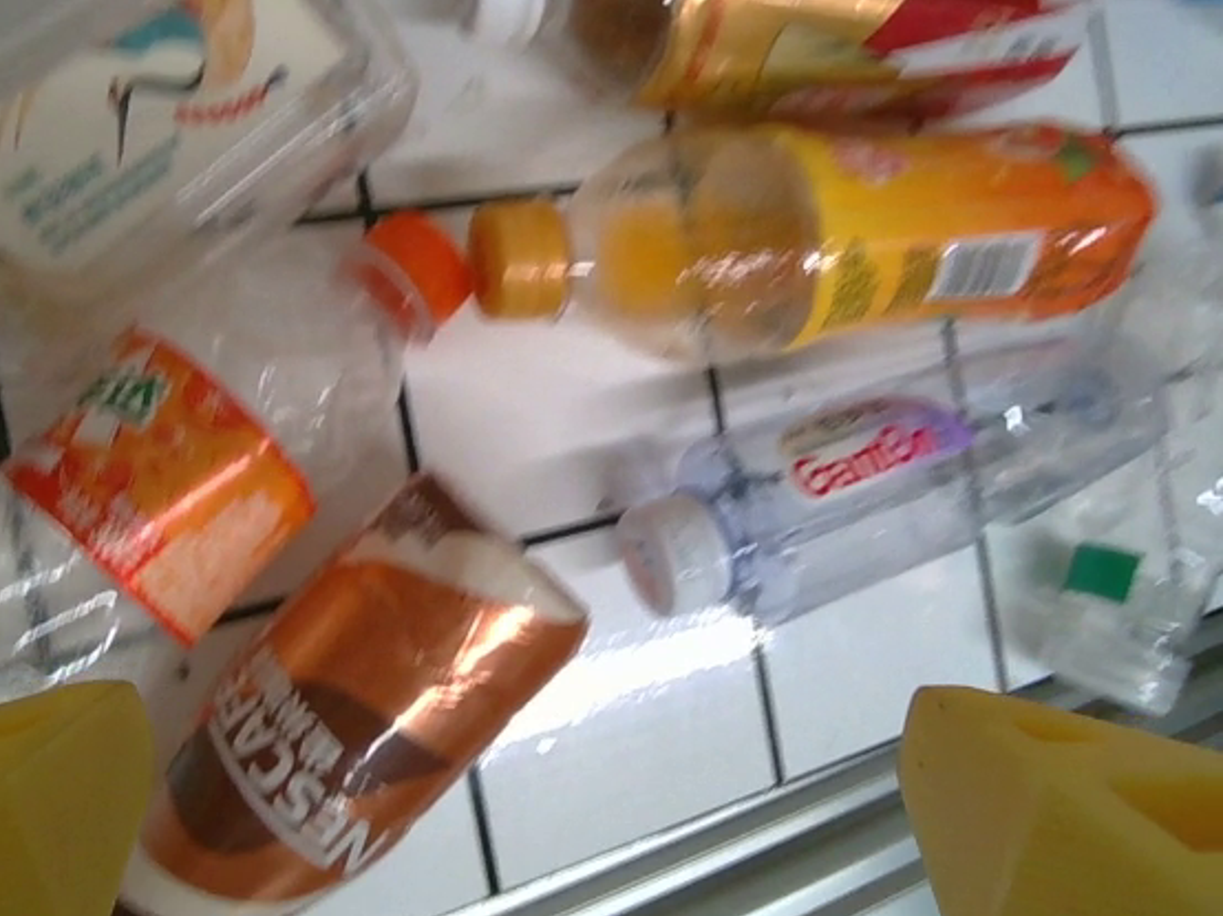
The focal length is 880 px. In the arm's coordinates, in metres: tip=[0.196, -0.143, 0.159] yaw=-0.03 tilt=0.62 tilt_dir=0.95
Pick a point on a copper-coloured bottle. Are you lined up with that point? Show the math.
Copper-coloured bottle: pixel (363, 722)
Spot straight below the gripper: (349, 582)
Offset right in the picture ≈ 0.001 m
Offset up in the picture ≈ -0.027 m
Picture right, in the arm's axes = (cos(yaw), sin(yaw)) = (cos(-0.03), sin(-0.03)) = (1.000, -0.030)
Picture up, in the arm's axes = (-sin(yaw), cos(yaw)) = (0.030, 1.000)
Move = offset right × picture right + offset up × picture up = 0.001 × (1.000, -0.030) + (-0.027) × (0.030, 1.000) = (0.000, -0.027) m
New position = tip + move = (0.196, -0.143) + (0.000, -0.027) = (0.196, -0.170) m
Length of the move = √(0.000² + (-0.027)²) = 0.027 m
Lined up (within 0.02 m)? 0.027 ≥ 0.02, so no
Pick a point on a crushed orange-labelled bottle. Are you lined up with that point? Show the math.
Crushed orange-labelled bottle: pixel (142, 504)
Spot straight below the gripper: (349, 582)
Offset right in the picture ≈ -0.042 m
Offset up in the picture ≈ 0.019 m
Picture right, in the arm's axes = (cos(yaw), sin(yaw)) = (cos(-0.03), sin(-0.03)) = (1.000, -0.030)
Picture up, in the arm's axes = (-sin(yaw), cos(yaw)) = (0.030, 1.000)
Move = offset right × picture right + offset up × picture up = -0.042 × (1.000, -0.030) + 0.019 × (0.030, 1.000) = (-0.041, 0.020) m
New position = tip + move = (0.196, -0.143) + (-0.041, 0.020) = (0.155, -0.123) m
Length of the move = √((-0.041)² + 0.020²) = 0.046 m
Lined up (within 0.02 m)? 0.046 ≥ 0.02, so no
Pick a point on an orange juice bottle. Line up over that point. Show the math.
Orange juice bottle: pixel (848, 248)
Spot straight below the gripper: (349, 582)
Offset right in the picture ≈ 0.123 m
Offset up in the picture ≈ 0.080 m
Picture right, in the arm's axes = (cos(yaw), sin(yaw)) = (cos(-0.03), sin(-0.03)) = (1.000, -0.030)
Picture up, in the arm's axes = (-sin(yaw), cos(yaw)) = (0.030, 1.000)
Move = offset right × picture right + offset up × picture up = 0.123 × (1.000, -0.030) + 0.080 × (0.030, 1.000) = (0.125, 0.076) m
New position = tip + move = (0.196, -0.143) + (0.125, 0.076) = (0.321, -0.067) m
Length of the move = √(0.125² + 0.076²) = 0.146 m
Lined up already (within 0.02 m)? 0.146 ≥ 0.02, so no
